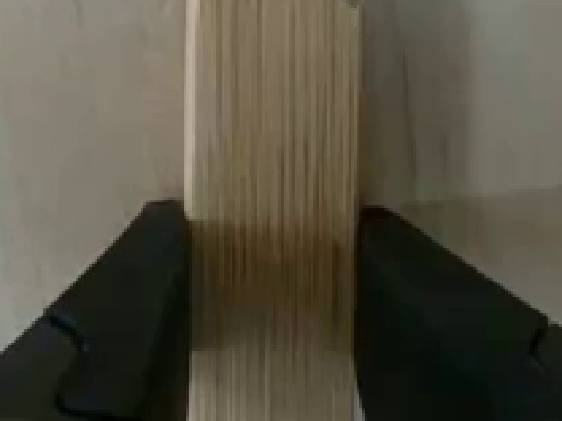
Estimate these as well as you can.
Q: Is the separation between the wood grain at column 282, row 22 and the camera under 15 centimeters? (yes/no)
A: yes
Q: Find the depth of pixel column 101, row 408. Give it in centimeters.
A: 6.2 centimeters
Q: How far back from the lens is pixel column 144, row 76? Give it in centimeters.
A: 10.2 centimeters
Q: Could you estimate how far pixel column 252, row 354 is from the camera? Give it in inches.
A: 4.0 inches
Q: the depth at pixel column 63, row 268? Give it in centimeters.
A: 10.9 centimeters
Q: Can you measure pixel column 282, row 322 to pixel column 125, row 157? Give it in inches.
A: 1.1 inches
